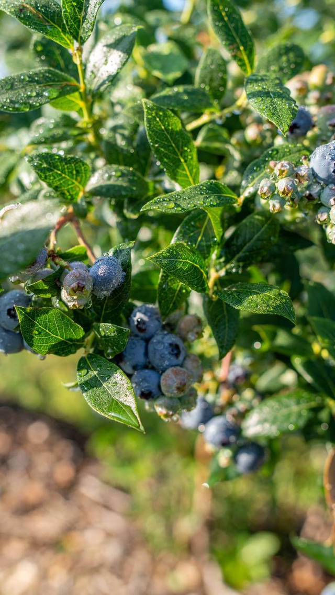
Input: How far into the scene is the green leaf seen at 194,199, counting from the camera (centimeters)? A rough figure will do.
Output: The green leaf seen at 194,199 is at a depth of 25 cm.
Input: How far into the scene is the dark blue berry seen at 166,351, counting from the camera (centimeters)? A rough figure will do.
Output: The dark blue berry seen at 166,351 is at a depth of 27 cm.
Input: How far into the scene is the cluster of blueberries seen at 162,360, counting from the camera (centimeters)? A rough figure will do.
Output: The cluster of blueberries seen at 162,360 is at a depth of 26 cm.
Input: How far into the scene is the point at 6,91, counting from the camera (centimeters)? A rough figure will do.
Output: The point at 6,91 is at a depth of 26 cm.
Input: How far into the scene is the blueberry seen at 105,275, counting from the camera (centimeters)? A rough figure will do.
Output: The blueberry seen at 105,275 is at a depth of 24 cm.
Input: How far into the scene is the point at 48,164, counting from the camera (centimeters)? A rough figure will do.
Output: The point at 48,164 is at a depth of 27 cm.
Input: What's the straight distance from the cluster of blueberries seen at 162,360 over to the blueberry seen at 105,275 (centimeters)? A rough figure will do.
Output: Between the cluster of blueberries seen at 162,360 and the blueberry seen at 105,275, the distance is 4 cm.
